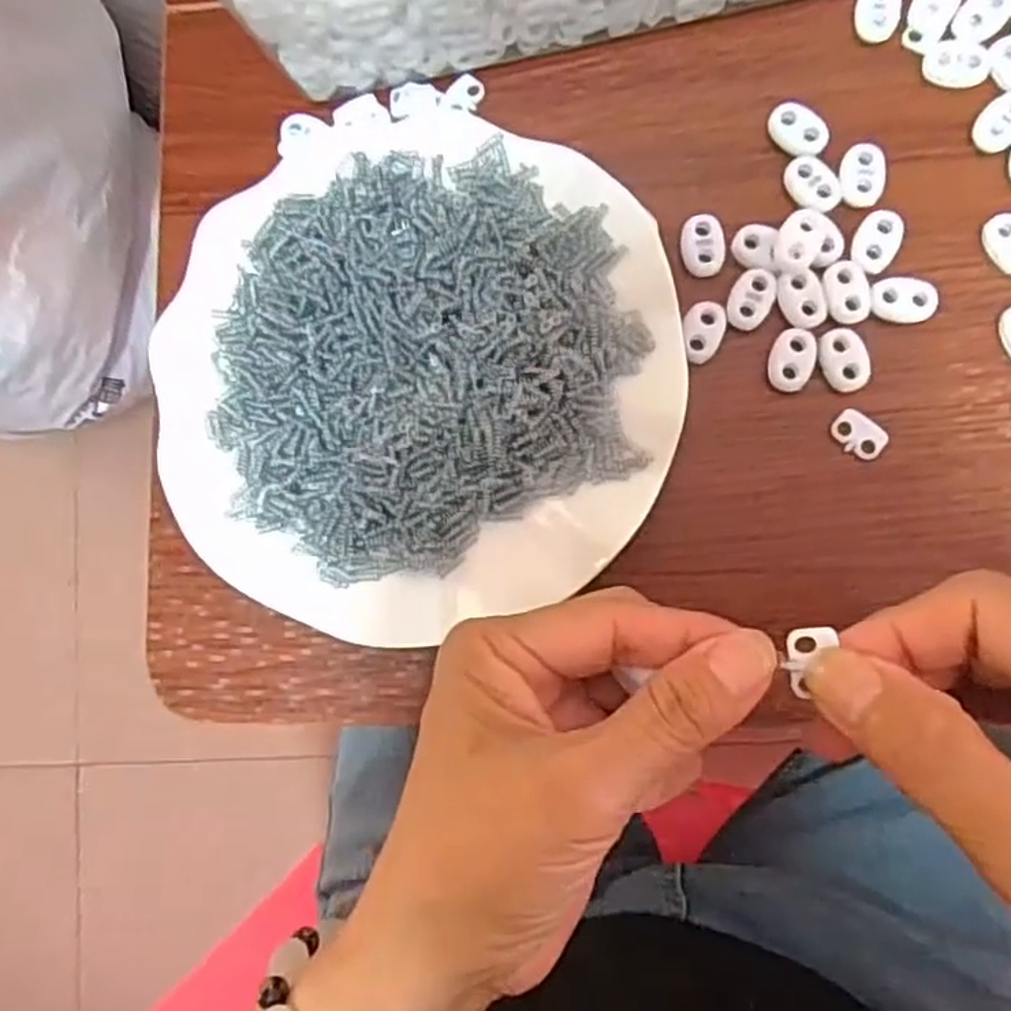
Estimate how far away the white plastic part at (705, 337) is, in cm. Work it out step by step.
Endpoints: (702, 301), (702, 364)
Actual span: about 2.3 cm
Apparent span = 364 - 301 = 63 px
Focal length: about 830 px
Distance from the camera = focal length * actual span / apparent span = 830 * 2.3 / 63 = 30.3 cm
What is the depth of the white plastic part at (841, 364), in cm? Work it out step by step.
Endpoints: (844, 327), (844, 394)
Actual span: about 2.4 cm
Apparent span = 394 - 327 = 67 px
Distance from the camera = focal length * actual span / apparent span = 830 * 2.4 / 67 = 29.7 cm
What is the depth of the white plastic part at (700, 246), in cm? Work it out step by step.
Endpoints: (702, 214), (702, 278)
Actual span: about 2.4 cm
Apparent span = 278 - 214 = 64 px
Distance from the camera = focal length * actual span / apparent span = 830 * 2.4 / 64 = 31.1 cm
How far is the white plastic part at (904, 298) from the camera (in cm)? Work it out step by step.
Endpoints: (870, 299), (939, 300)
Actual span: about 2.4 cm
Apparent span = sqrt((939 - 870)^2 + (300 - 299)^2) = 69 px
Distance from the camera = focal length * actual span / apparent span = 830 * 2.4 / 69 = 28.9 cm
